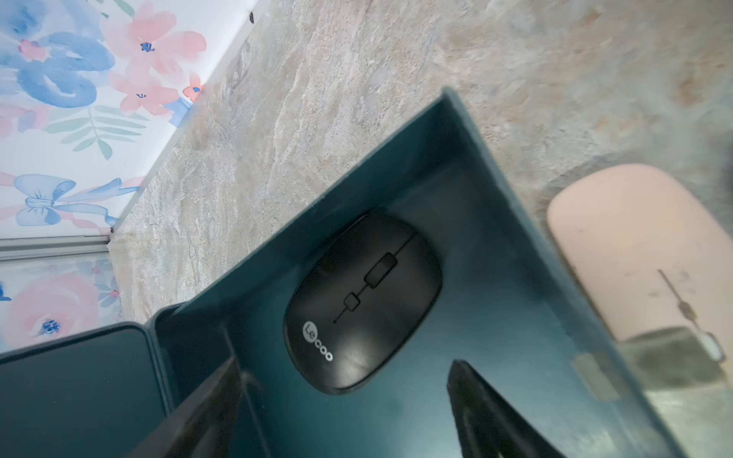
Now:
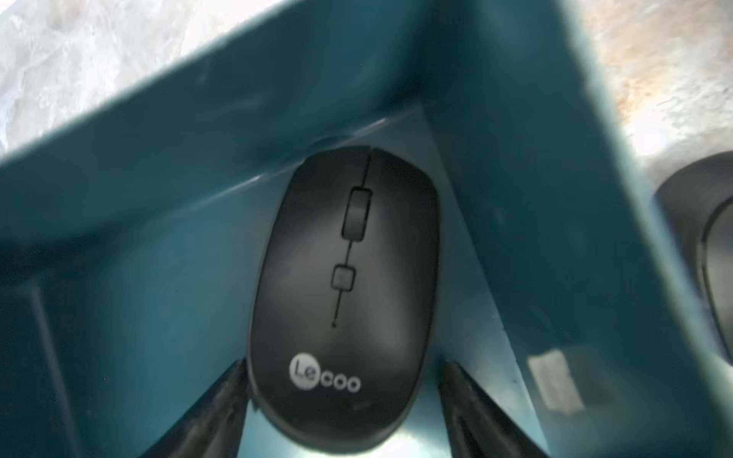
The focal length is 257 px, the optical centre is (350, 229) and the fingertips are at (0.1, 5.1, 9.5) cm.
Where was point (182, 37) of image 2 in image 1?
[272, 134]
